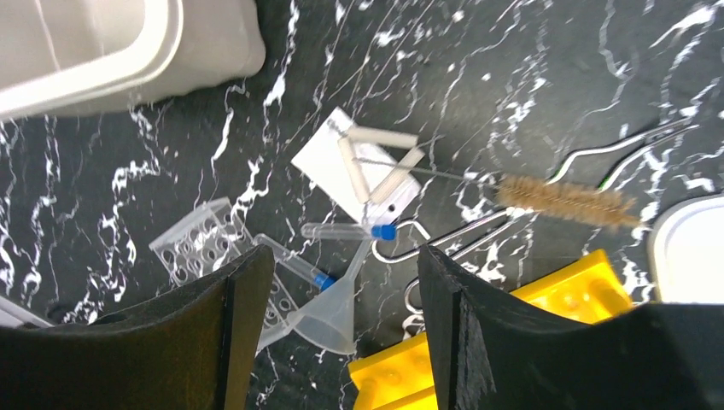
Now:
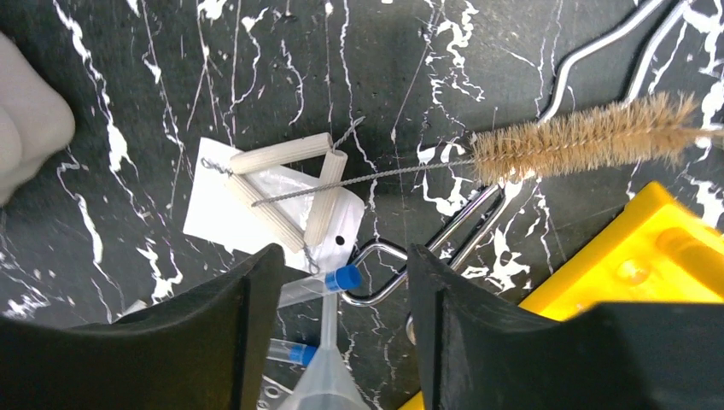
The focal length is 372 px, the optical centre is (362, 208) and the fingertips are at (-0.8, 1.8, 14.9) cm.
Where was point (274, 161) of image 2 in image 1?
[375, 139]
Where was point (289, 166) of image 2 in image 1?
[382, 147]
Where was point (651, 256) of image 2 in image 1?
[584, 293]
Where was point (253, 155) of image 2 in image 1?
[364, 130]
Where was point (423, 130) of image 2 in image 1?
[475, 160]
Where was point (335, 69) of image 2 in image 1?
[438, 102]
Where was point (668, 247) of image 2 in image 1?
[595, 290]
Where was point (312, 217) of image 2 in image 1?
[382, 185]
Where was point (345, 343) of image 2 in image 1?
[355, 287]
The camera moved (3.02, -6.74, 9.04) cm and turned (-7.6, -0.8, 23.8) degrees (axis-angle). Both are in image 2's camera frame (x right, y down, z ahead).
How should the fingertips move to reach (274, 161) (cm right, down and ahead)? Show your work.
Same point in image 1: (375, 139)
Lens distortion: small
Without the rotation = (375, 139) rotated by (7.6, 0.8, -23.8) degrees = (340, 87)
Disparity in y = 87 - 161 = -74 px
Pixels from centre = 87 - 208 = -121 px
Depth = (focal length * move down - pixels from centre * move ahead) / disparity = (372 * (-6.74) - (-121) * 9.04) / (-74) = (-2507.28 - (-1093.84)) / (-74) = -1413.44 / (-74) = 19.1 cm
Right of the camera = (x - centre x) * depth / focal length = (274 - 362) * 19.1 / 372 = -4.5 cm
Down from the camera = (y - centre y) * depth / focal length = (161 - 208) * 19.1 / 372 = -2.4 cm
Offset = (right, down, depth) - fingertips = (-4.5, -2.4, 19.1) - (-0.8, 1.8, 14.9) = (-3.7, -4.2, 4.2) cm
Is that point where the fingertips would close? no
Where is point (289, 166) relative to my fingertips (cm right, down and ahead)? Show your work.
Same point in image 1: (382, 147)
Lens distortion: small
Without the rotation = (382, 147) rotated by (7.6, 0.8, -23.8) degrees = (350, 92)
Disparity in y = 92 - 166 = -74 px
Pixels from centre = 92 - 208 = -116 px
Depth = (focal length * move down - pixels from centre * move ahead) / disparity = (372 * (-6.74) - (-116) * 9.04) / (-74) = (-2507.28 - (-1048.64)) / (-74) = -1458.64 / (-74) = 19.7 cm
Right of the camera = (x - centre x) * depth / focal length = (289 - 362) * 19.7 / 372 = -3.9 cm
Down from the camera = (y - centre y) * depth / focal length = (166 - 208) * 19.7 / 372 = -2.2 cm
Offset = (right, down, depth) - fingertips = (-3.9, -2.2, 19.7) - (-0.8, 1.8, 14.9) = (-3.1, -4.0, 4.8) cm
Is that point where the fingertips would close? no
